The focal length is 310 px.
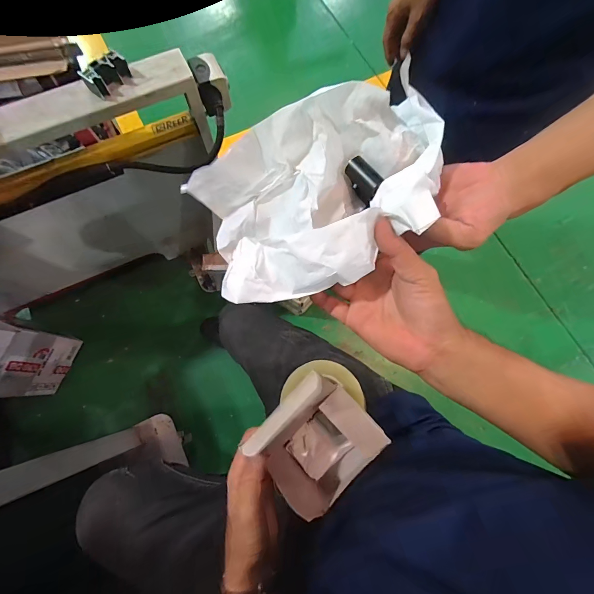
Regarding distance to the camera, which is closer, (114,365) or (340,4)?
(114,365)

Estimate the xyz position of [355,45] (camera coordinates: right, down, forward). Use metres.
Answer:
(0.335, -1.435, 1.752)

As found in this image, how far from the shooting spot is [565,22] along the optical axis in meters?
0.37

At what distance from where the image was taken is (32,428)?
3.609ft

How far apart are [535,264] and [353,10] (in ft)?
6.02

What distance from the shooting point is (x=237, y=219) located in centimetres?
31.3

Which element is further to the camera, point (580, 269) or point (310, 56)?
point (310, 56)

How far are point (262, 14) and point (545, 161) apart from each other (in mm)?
2182

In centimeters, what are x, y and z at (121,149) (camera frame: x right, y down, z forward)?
(-40.5, -34.0, 70.7)

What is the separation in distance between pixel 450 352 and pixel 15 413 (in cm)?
144.3

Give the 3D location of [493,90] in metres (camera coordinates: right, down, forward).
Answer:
(0.295, -0.311, 0.461)

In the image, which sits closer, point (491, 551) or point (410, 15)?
point (491, 551)

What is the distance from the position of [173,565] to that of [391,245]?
24.56 inches

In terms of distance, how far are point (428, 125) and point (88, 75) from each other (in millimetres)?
603

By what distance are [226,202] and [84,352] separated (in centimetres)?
123.7

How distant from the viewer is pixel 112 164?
0.71 metres

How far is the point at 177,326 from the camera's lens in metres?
1.28

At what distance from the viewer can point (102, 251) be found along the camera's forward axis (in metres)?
1.10

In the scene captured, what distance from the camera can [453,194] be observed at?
30.4 cm

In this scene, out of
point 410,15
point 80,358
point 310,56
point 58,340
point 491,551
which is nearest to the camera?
point 491,551

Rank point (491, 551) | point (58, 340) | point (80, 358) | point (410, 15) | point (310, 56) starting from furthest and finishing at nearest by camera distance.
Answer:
point (310, 56) > point (80, 358) > point (58, 340) > point (410, 15) > point (491, 551)

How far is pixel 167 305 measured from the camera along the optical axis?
128.1 centimetres

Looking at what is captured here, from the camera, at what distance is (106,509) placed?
0.48 meters
